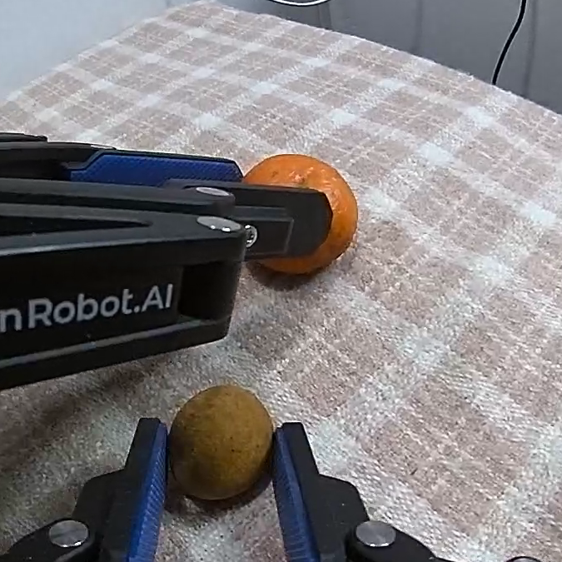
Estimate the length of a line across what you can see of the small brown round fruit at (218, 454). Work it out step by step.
Physical size ≈ 2.9 cm
Opposite edges: (214, 503), (226, 384)
Size in the image = √((226 − 214)² + (503 − 384)²) = 120 px
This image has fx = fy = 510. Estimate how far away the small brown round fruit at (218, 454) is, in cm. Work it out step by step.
Distance from the camera = focal length × physical size ÷ size in the image = 510 × 2.9 ÷ 120 = 12.3 cm
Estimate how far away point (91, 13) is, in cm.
32.0
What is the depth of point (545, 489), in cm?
10.3
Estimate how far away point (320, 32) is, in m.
0.272
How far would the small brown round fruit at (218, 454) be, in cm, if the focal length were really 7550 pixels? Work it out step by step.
Distance from the camera = focal length × physical size ÷ size in the image = 7550 × 2.9 ÷ 120 = 182.5 cm
